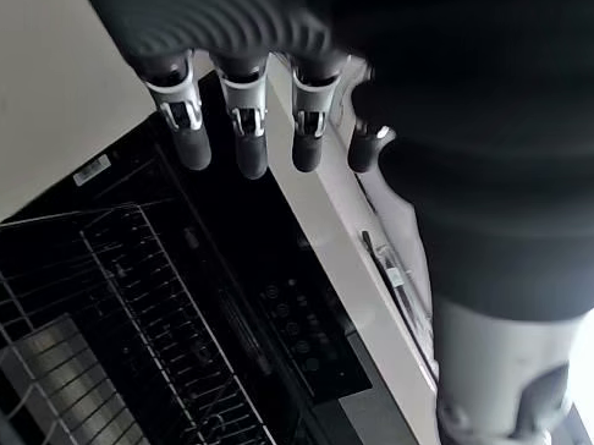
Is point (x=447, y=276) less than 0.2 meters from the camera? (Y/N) Y
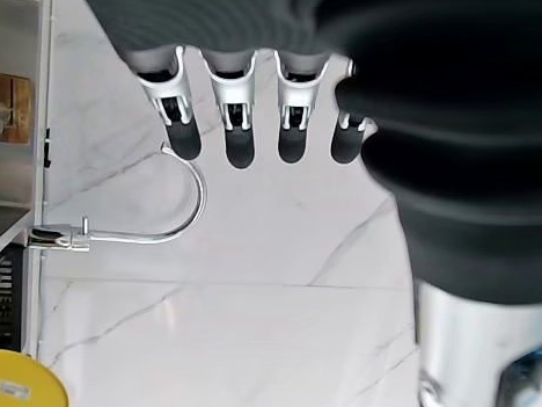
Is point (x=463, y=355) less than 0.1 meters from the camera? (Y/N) Y
